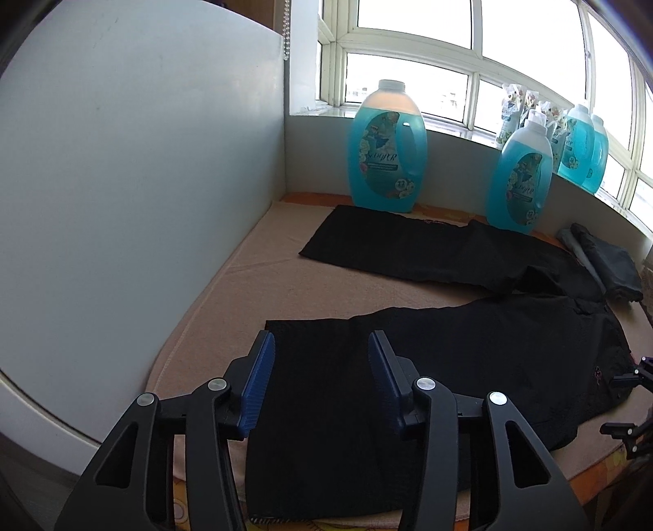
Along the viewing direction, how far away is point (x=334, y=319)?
roughly 270 mm
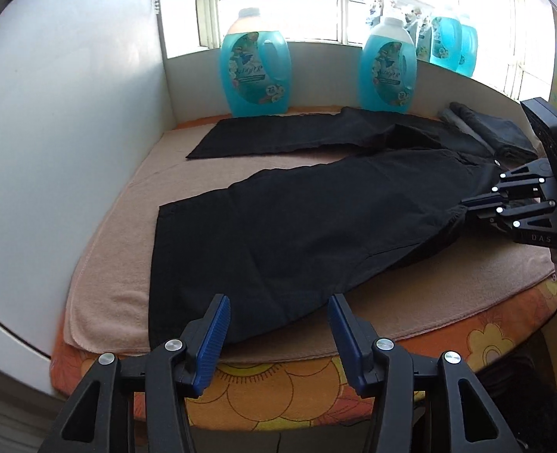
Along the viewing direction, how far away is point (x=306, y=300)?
roughly 169 mm
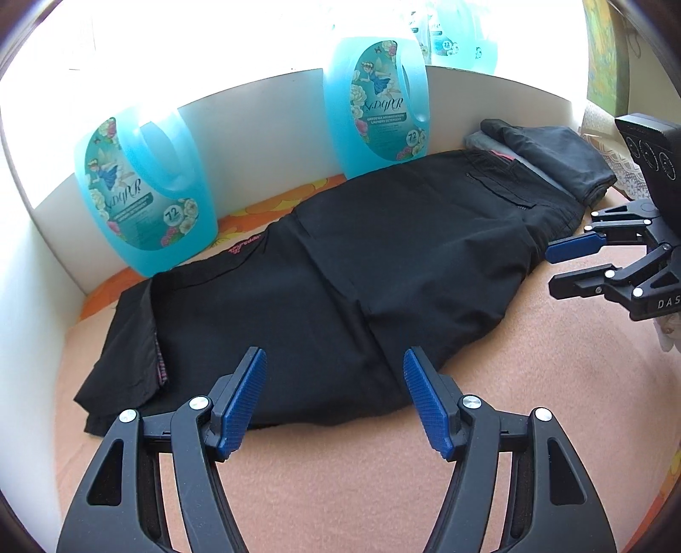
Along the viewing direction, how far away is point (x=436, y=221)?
roughly 260 mm
